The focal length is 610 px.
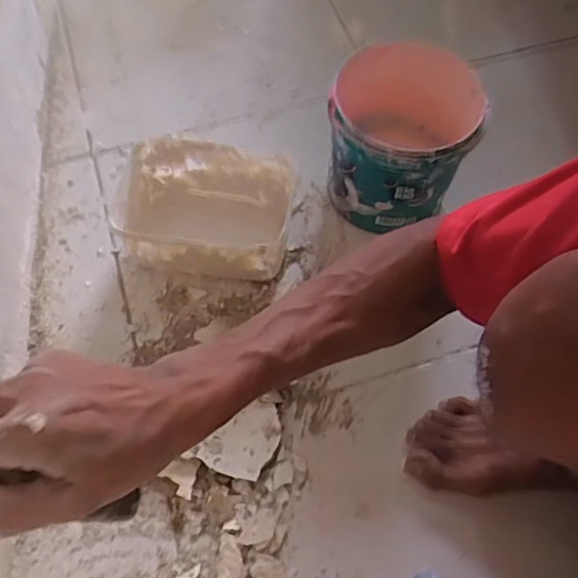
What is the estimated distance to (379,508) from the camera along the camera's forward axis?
0.603m

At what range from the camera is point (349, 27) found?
37.91 inches

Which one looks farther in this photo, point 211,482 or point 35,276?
point 35,276

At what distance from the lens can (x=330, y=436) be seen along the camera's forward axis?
25.06 inches

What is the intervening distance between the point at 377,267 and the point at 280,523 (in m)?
0.315

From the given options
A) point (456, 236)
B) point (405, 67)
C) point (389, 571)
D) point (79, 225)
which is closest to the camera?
point (456, 236)

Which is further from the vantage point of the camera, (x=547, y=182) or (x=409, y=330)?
(x=409, y=330)

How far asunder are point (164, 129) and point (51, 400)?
589mm

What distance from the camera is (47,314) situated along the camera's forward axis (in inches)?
26.85

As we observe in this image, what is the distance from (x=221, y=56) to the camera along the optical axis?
865 millimetres

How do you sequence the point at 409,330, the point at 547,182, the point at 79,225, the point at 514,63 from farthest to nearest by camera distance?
the point at 514,63 → the point at 79,225 → the point at 409,330 → the point at 547,182

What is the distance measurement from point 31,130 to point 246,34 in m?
0.339

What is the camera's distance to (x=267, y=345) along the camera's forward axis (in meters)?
0.358

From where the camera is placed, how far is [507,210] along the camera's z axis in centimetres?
36.0

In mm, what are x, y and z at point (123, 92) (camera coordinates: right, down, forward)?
(-229, -271, 837)

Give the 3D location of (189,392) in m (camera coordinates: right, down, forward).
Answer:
(-0.053, 0.056, 0.330)

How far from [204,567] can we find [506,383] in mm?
424

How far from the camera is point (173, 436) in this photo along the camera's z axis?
12.63 inches

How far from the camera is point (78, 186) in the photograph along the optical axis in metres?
0.778

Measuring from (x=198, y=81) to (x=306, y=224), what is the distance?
282 mm

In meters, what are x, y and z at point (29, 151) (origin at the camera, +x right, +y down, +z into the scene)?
(-0.320, -0.170, 0.747)

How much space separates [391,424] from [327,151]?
388mm

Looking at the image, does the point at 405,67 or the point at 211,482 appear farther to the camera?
the point at 405,67
